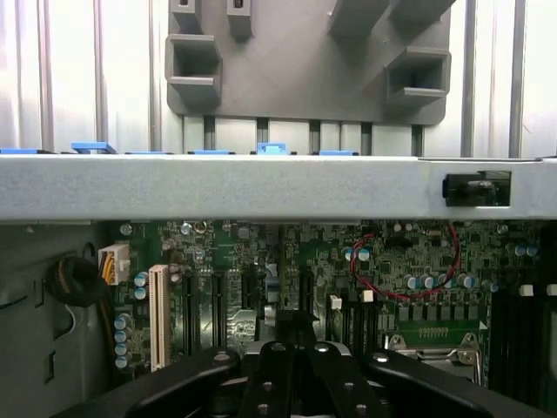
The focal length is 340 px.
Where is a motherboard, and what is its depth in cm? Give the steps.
Pixel: (223, 274)
Edges: (113, 292), (491, 303)
Apparent span = sqrt((491 - 113)^2 + (303 - 292)^2) = 378 px
Physical span: about 27.4 cm
Depth = focal length * physical span / apparent span = 340 * 27.4 / 378 = 24.6 cm
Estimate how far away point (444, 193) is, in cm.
9.4
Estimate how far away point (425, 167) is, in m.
0.093
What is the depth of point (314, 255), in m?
0.245
